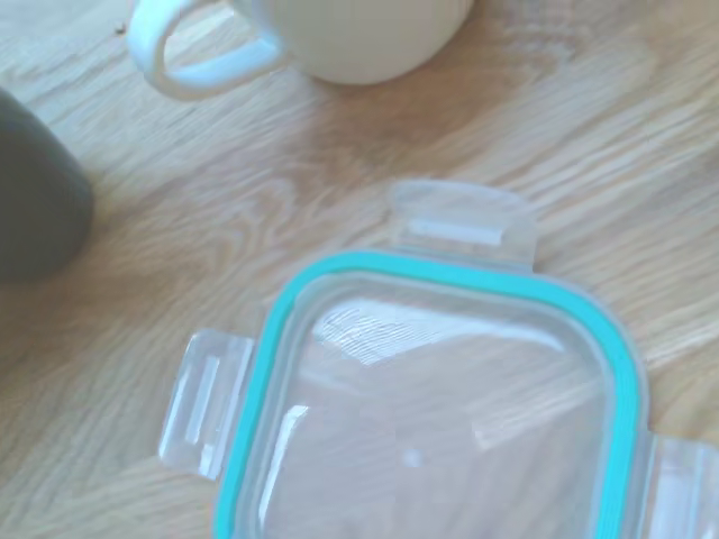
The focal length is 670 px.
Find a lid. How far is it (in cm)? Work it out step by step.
Position in the image: (438, 392)
Opposite edges: (187, 359), (634, 359)
Size in pixels = 634 - 187 = 447 px
Actual size ~ 15.9 cm
Distance from the camera = focal length * actual size / size in pixels = 670 * 15.9 / 447 = 23.8 cm
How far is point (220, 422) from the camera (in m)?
0.25
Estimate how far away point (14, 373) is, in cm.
28.3
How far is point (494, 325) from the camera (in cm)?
22.5
